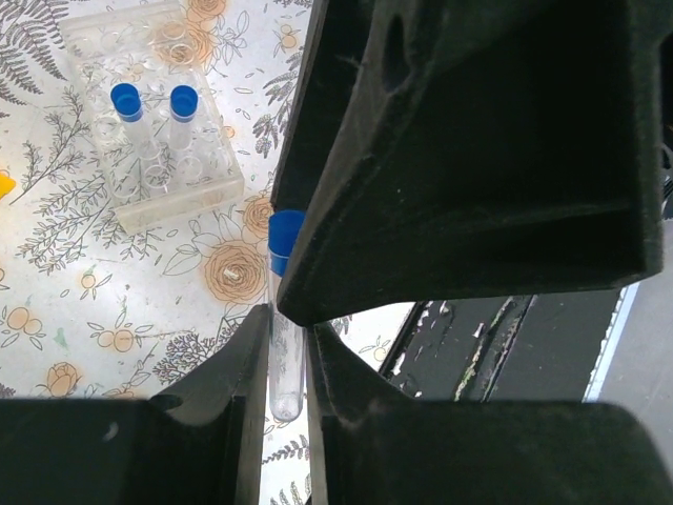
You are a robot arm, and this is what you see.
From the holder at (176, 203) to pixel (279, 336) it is 6.5 inches.
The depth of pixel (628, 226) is 3.1 inches.
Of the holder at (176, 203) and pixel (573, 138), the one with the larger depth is the holder at (176, 203).
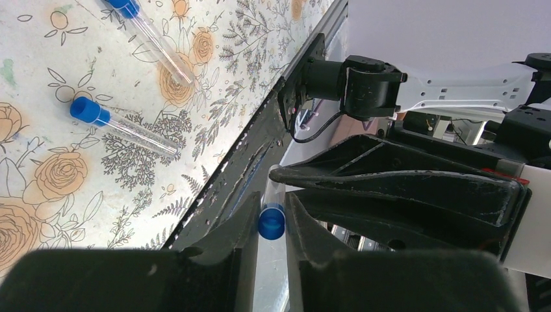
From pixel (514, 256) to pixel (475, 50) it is 26.0 inches.
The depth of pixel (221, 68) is 10.7 inches.
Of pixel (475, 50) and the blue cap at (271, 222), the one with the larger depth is pixel (475, 50).
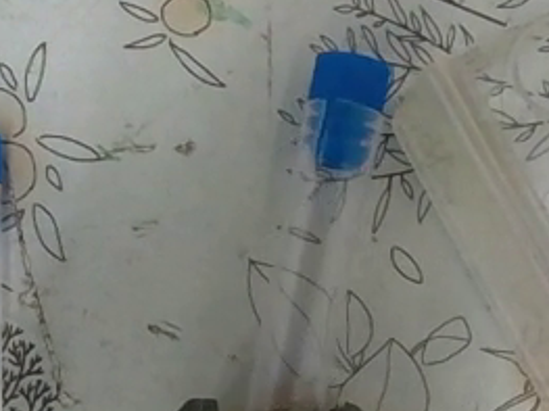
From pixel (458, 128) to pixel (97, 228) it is 2.5 inches.
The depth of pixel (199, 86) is 6.2 inches.
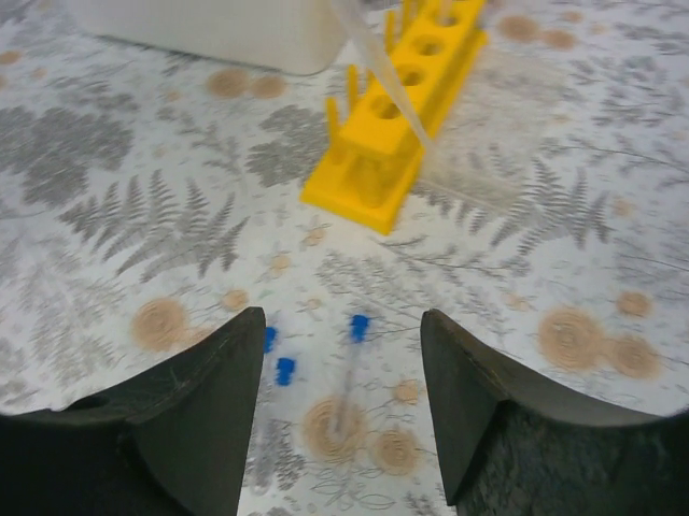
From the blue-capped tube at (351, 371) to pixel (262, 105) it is 10.1 inches.
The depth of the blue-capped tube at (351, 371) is 12.4 inches.
